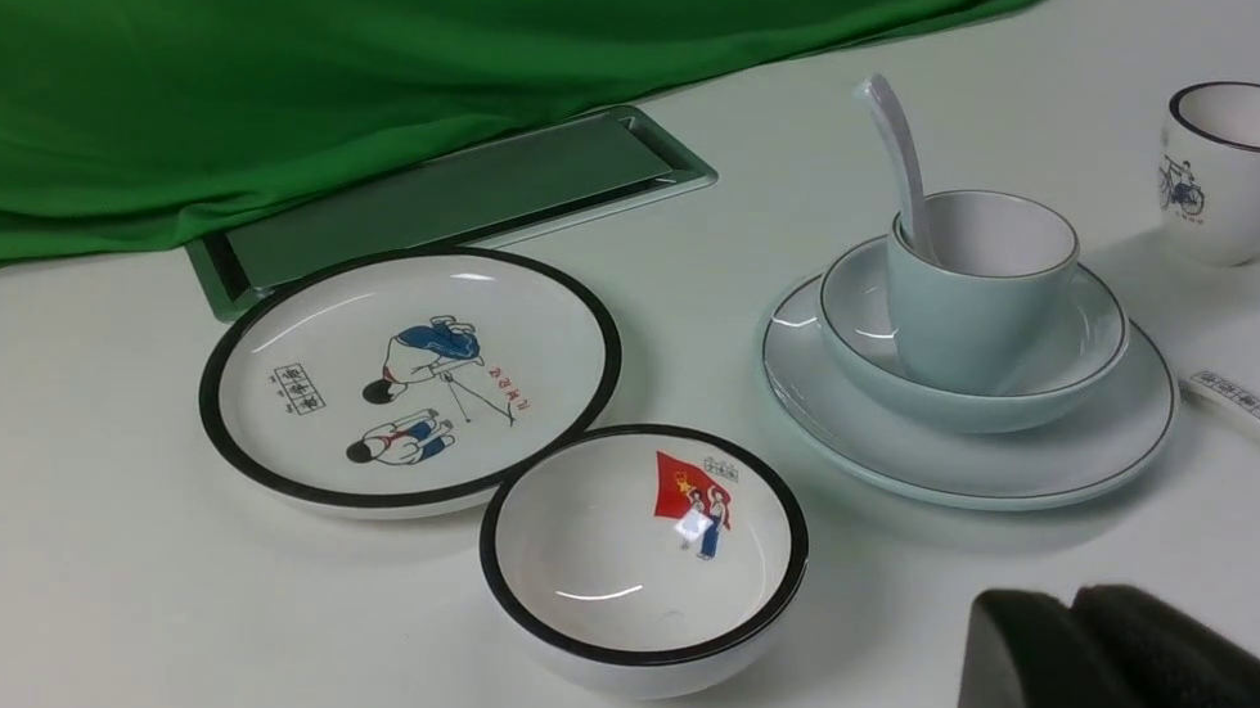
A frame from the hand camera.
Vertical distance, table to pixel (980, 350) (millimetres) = 53
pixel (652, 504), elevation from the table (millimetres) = 28
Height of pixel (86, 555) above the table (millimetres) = 0
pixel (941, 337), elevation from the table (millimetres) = 58
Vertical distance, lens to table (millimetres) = 356
